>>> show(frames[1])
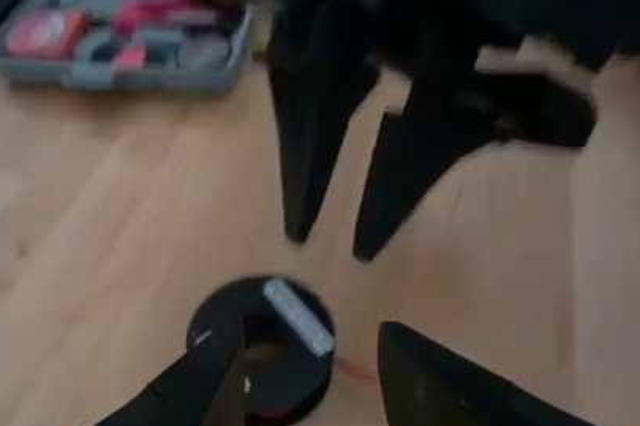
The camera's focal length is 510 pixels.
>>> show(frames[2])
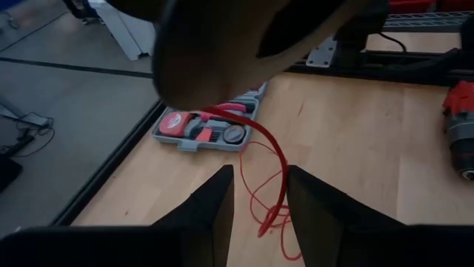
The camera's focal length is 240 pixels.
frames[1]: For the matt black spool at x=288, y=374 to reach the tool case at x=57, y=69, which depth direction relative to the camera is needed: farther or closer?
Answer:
farther
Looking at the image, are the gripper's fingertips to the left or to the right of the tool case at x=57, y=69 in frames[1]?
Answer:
right
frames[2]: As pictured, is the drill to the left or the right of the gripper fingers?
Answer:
right
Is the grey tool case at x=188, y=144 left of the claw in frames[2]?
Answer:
yes
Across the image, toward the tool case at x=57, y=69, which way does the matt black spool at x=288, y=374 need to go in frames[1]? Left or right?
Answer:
left
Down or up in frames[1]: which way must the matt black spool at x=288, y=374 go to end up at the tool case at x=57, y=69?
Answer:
up
